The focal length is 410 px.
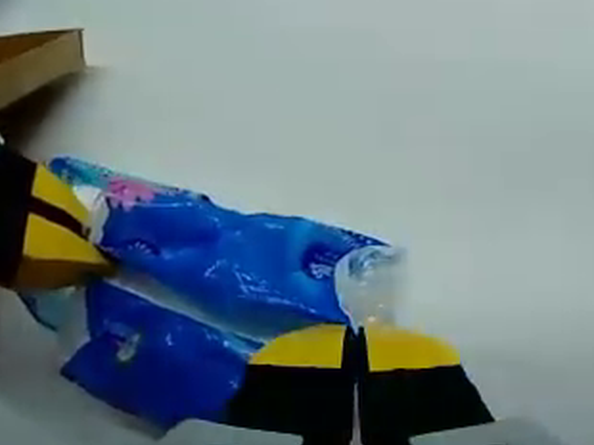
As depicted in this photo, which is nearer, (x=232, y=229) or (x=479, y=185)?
(x=232, y=229)

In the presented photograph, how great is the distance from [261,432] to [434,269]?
0.626 ft

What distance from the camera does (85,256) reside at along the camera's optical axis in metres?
0.147

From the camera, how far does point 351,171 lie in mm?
272

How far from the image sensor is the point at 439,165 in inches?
10.32

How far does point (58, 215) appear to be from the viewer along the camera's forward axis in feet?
0.500

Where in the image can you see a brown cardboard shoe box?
[6,62]

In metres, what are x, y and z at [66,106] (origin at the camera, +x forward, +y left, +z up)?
(0.351, 0.239, 0.104)

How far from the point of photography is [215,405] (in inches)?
4.90

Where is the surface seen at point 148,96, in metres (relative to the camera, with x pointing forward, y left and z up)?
(0.335, 0.137, 0.107)

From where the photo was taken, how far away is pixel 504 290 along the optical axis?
0.221 m

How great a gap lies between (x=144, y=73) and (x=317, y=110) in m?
0.180

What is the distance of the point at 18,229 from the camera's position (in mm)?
124

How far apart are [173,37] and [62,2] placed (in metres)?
0.275

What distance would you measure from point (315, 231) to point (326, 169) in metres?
0.134

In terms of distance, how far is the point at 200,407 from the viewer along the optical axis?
12.7 cm

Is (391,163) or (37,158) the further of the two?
(37,158)

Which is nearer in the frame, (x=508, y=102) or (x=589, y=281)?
(x=589, y=281)
